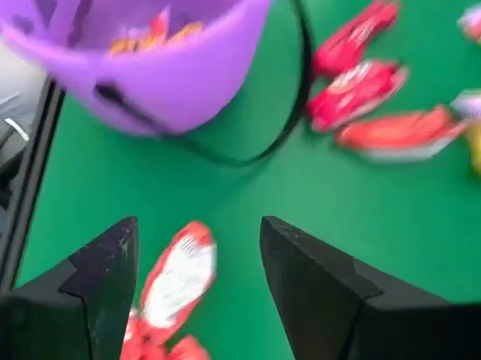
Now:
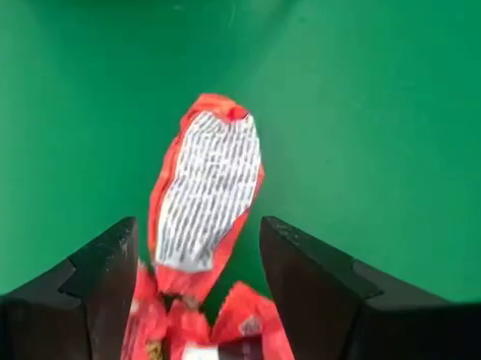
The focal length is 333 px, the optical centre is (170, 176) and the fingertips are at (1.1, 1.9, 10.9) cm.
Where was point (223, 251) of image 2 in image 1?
[181, 318]
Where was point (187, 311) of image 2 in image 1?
[154, 347]
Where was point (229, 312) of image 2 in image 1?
[177, 351]
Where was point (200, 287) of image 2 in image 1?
[164, 334]
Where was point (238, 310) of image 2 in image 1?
[184, 351]
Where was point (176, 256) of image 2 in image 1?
[155, 315]
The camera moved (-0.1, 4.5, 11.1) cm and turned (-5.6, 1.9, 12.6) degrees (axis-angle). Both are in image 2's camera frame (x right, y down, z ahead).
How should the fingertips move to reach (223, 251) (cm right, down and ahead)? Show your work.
Same point in image 1: (181, 318)
Lens distortion: small
Without the rotation = (181, 318) rotated by (5.6, -1.9, -12.6) degrees = (196, 277)
Disparity in x = 196 - 223 = -27 px
Pixels from centre = 196 - 170 = 26 px
Depth = (focal length * move right - pixels from centre * move ahead) / disparity = (333 * (-0.1) - 26 * 11.1) / (-27) = (-33.3 - 288.6) / (-27) = -321.9 / (-27) = 11.9 cm
Right of the camera = (x - centre x) * depth / focal length = (223 - 170) * 11.9 / 333 = 1.9 cm
Down from the camera = (y - centre y) * depth / focal length = (251 - 176) * 11.9 / 333 = 2.7 cm
From the fingertips = (right, down, depth) - fingertips = (1.9, 2.7, 11.9) - (1.1, 1.9, 10.9) = (0.8, 0.8, 1.0) cm
Would closing now pinch that exact spot? maybe
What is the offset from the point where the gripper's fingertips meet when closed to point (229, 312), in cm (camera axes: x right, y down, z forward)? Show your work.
Same point in image 1: (177, 351)
Lens distortion: small
Without the rotation = (177, 351) rotated by (5.6, -1.9, -12.6) degrees = (199, 307)
Disparity in x = 199 - 229 = -30 px
Pixels from centre = 199 - 170 = 29 px
Depth = (focal length * move right - pixels from centre * move ahead) / disparity = (333 * (-0.1) - 29 * 11.1) / (-30) = (-33.3 - 321.9) / (-30) = -355.2 / (-30) = 11.8 cm
Right of the camera = (x - centre x) * depth / focal length = (229 - 170) * 11.8 / 333 = 2.1 cm
Down from the camera = (y - centre y) * depth / focal length = (312 - 176) * 11.8 / 333 = 4.8 cm
From the fingertips = (right, down, depth) - fingertips = (2.1, 4.8, 11.8) - (1.1, 1.9, 10.9) = (1.0, 2.9, 0.9) cm
Would closing now pinch that exact spot? no
